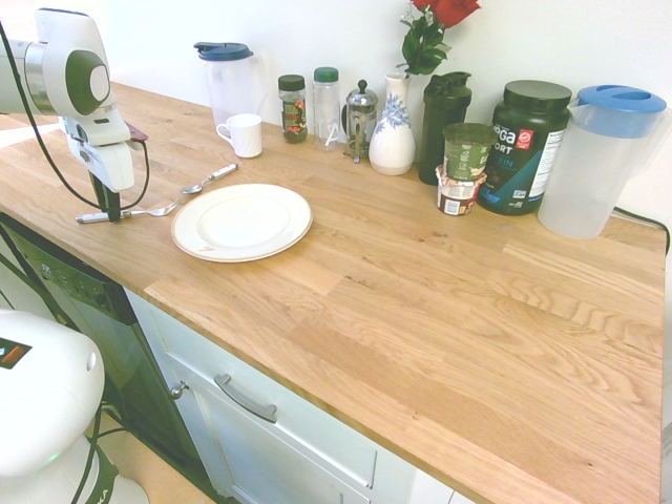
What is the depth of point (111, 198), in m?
0.75
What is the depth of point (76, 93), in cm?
55.8
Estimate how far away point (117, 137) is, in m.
0.66
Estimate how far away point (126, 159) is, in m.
0.68
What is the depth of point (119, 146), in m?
0.67
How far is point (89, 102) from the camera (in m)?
0.58
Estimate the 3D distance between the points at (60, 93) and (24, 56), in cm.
5.7
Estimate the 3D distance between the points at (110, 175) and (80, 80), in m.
0.16
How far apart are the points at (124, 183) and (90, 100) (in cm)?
14.7
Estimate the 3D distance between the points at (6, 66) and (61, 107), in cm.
7.0
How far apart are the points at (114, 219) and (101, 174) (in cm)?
11.3
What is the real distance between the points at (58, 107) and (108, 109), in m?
0.12
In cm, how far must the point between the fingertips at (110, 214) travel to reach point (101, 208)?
2.2
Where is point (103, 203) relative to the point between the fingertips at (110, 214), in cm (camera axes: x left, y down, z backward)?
1.3, -2.2, 0.2
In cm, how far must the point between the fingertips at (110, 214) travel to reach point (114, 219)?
2.8
